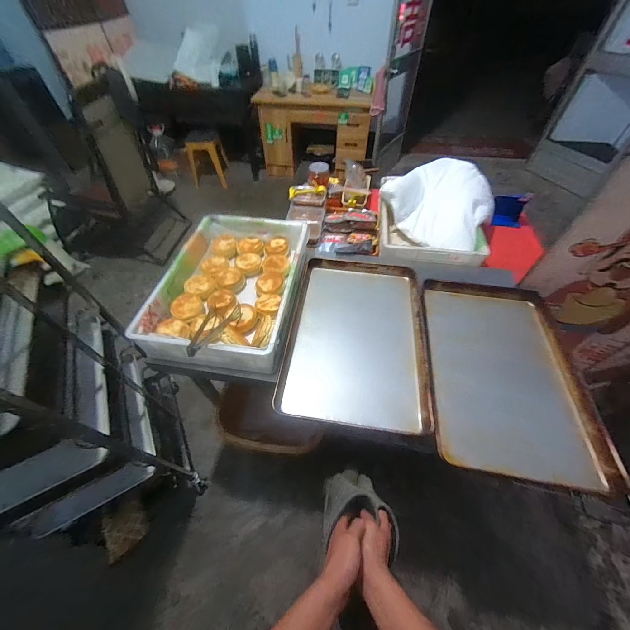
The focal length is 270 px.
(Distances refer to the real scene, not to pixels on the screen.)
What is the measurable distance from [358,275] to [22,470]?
3.746 feet

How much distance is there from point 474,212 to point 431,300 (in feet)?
1.659

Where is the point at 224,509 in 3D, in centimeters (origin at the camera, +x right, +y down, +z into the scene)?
(-43.3, 93.5, 131.4)

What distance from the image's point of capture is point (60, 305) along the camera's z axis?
3.224 feet

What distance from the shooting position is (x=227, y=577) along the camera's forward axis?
118.4cm

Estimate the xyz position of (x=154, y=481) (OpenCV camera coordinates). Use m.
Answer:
(-0.717, 0.742, 1.220)

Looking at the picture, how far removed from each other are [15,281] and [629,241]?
1.837m

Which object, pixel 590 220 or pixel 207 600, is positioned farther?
pixel 207 600

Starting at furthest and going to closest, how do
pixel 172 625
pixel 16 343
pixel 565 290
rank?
pixel 172 625
pixel 565 290
pixel 16 343

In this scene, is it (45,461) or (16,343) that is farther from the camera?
(45,461)

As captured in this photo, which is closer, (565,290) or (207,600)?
(565,290)

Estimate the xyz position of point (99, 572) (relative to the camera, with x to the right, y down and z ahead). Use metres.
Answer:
(-0.839, 1.002, 1.064)

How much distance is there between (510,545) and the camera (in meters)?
1.272

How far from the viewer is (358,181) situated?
56.87 inches

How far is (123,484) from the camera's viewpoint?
3.596 feet

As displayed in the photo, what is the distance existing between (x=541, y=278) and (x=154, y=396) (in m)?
1.847

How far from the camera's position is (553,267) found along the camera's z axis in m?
0.922

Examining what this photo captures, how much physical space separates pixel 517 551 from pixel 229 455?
4.687ft

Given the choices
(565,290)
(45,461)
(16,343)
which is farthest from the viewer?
(565,290)

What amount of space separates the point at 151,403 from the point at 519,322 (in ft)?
5.515

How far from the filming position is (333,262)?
1.072m

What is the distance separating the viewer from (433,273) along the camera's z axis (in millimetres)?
1152

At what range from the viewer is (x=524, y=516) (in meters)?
1.260
